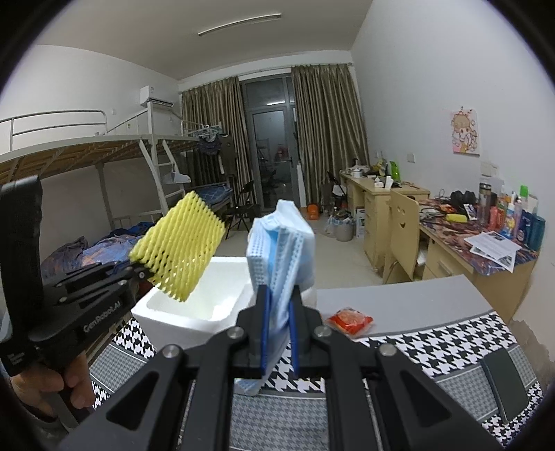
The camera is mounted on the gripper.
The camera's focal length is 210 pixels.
Question: I'm checking: the spot at (243,171) further than 3 m from the camera?
a. No
b. Yes
Answer: b

Question: How far is it from the spot at (380,137) over to the spot at (410,224)?
a. 3.60 m
b. 2.25 m
Answer: b

Question: So how far away from us is the spot at (380,137) in this picture?
a. 1.59 m
b. 0.62 m
c. 0.99 m
d. 2.55 m
Answer: d

